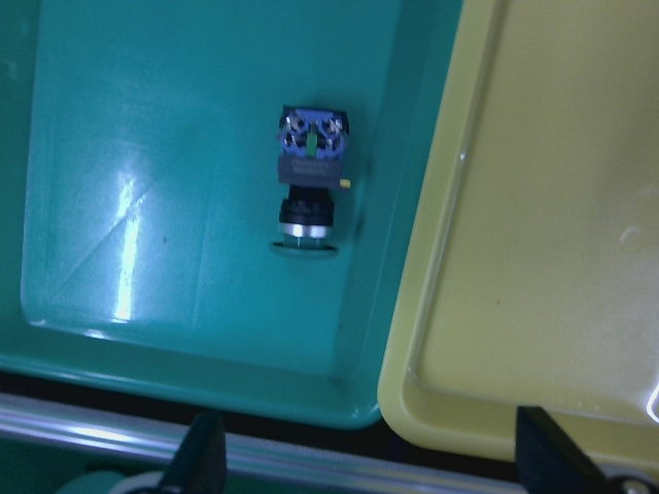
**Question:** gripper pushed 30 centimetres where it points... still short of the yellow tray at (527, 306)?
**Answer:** nope

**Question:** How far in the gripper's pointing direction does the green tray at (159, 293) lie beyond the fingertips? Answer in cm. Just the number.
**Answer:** 12.8

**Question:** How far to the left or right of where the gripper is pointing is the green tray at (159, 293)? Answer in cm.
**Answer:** left: 11.5

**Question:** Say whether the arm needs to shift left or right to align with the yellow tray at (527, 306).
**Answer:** right

